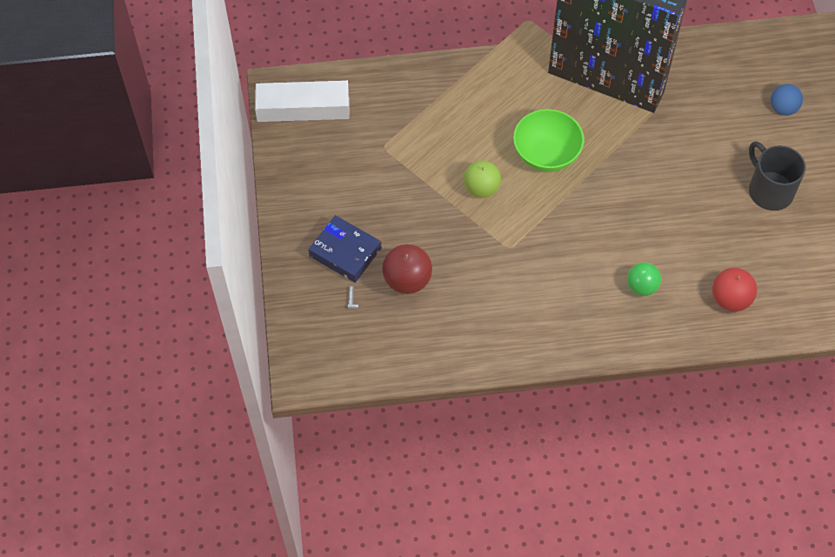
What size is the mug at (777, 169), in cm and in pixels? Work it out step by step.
Physical span ≈ 11.1 cm
Edge pixels: (777, 145), (777, 210)
Apparent span = 210 − 145 = 65 px
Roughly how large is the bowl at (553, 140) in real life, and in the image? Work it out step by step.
Physical span ≈ 12.1 cm
Edge pixels: (514, 140), (583, 140)
Apparent span = 583 − 514 = 69 px
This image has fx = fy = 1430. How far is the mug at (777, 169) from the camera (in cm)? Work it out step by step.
Distance from the camera = focal length × physical span ÷ apparent span = 1430 × 11.1 ÷ 65 = 244.2 cm
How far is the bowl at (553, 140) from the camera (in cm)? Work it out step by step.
Distance from the camera = focal length × physical span ÷ apparent span = 1430 × 12.1 ÷ 69 = 250.8 cm
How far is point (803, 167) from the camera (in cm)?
245.1
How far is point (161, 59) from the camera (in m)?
3.83
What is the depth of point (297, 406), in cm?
233.4
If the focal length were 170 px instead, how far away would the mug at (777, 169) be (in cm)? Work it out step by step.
Distance from the camera = focal length × physical span ÷ apparent span = 170 × 11.1 ÷ 65 = 29.0 cm
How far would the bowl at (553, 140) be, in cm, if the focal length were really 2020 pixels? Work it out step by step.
Distance from the camera = focal length × physical span ÷ apparent span = 2020 × 12.1 ÷ 69 = 354.2 cm
